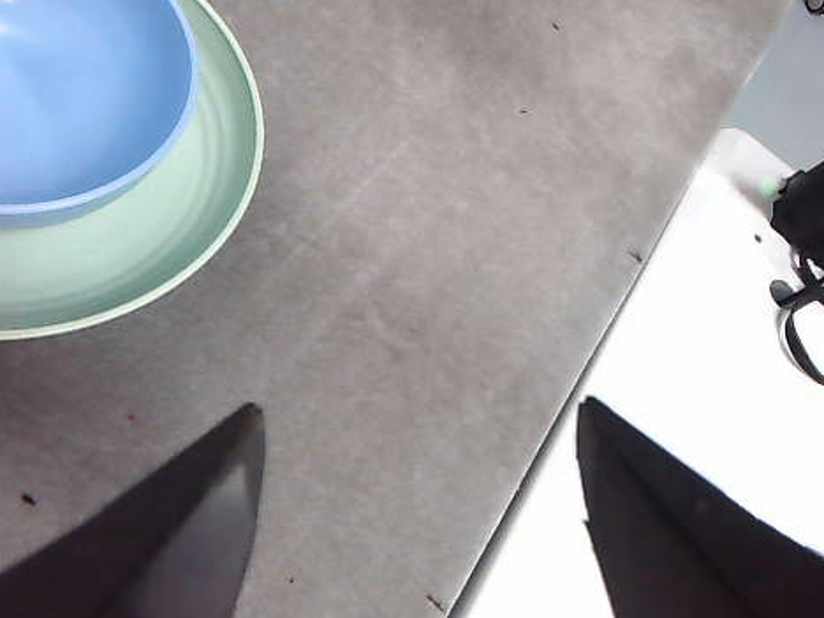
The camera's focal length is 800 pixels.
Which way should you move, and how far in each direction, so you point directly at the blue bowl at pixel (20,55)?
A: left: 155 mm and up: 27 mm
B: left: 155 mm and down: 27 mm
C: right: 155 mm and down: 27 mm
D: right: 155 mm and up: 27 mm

A

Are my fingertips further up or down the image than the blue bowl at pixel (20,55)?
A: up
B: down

B

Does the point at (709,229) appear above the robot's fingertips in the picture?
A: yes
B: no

A

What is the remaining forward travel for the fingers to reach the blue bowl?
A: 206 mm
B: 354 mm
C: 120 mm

A

